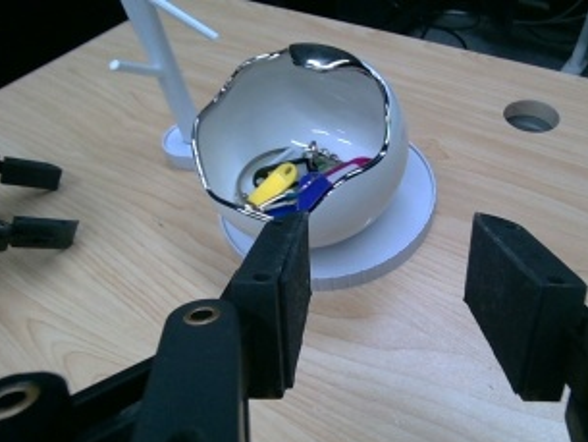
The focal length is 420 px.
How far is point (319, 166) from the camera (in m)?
0.308
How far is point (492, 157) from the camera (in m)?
0.357
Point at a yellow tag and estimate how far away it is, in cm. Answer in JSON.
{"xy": [280, 178], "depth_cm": 29.2}
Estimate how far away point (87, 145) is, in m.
0.407
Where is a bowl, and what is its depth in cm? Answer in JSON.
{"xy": [301, 130], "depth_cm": 32.2}
